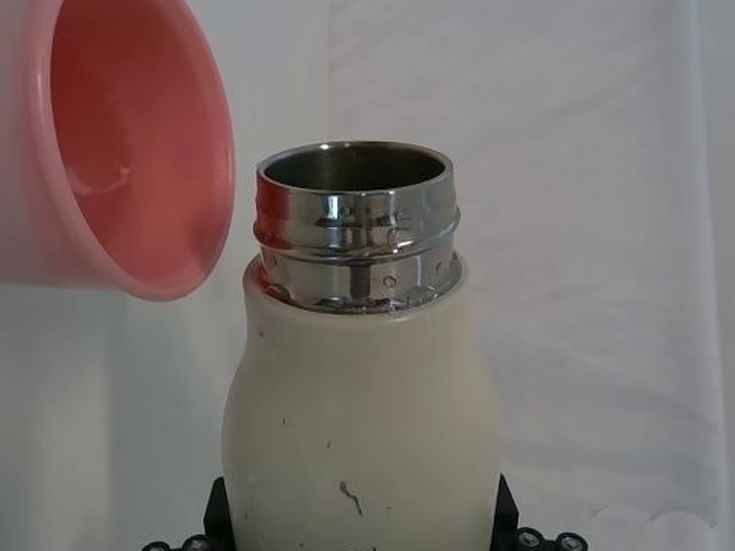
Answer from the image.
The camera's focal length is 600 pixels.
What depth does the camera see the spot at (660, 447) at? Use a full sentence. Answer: The distance from the camera to the spot at (660, 447) is 16.8 in.
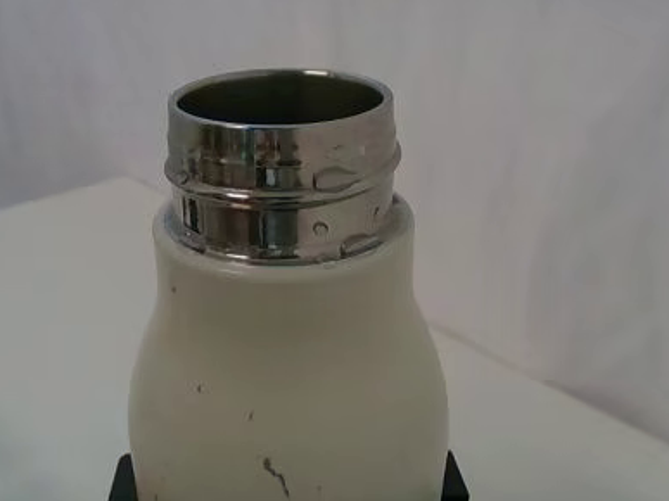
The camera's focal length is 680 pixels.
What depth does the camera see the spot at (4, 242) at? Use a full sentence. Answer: The distance from the camera to the spot at (4, 242) is 23.3 in.
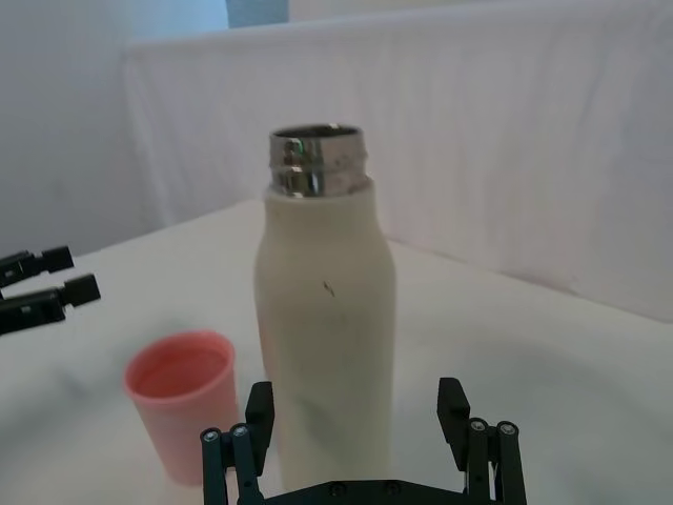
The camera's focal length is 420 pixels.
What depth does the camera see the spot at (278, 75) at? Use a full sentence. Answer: The distance from the camera to the spot at (278, 75) is 24.9 in.
